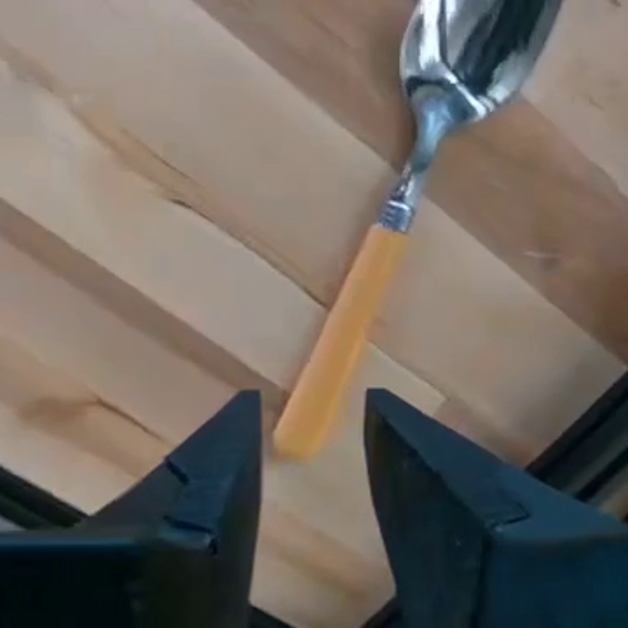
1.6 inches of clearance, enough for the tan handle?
yes
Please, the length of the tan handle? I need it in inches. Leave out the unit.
3.8
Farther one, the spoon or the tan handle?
tan handle
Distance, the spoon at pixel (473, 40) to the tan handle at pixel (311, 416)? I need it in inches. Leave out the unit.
5.5
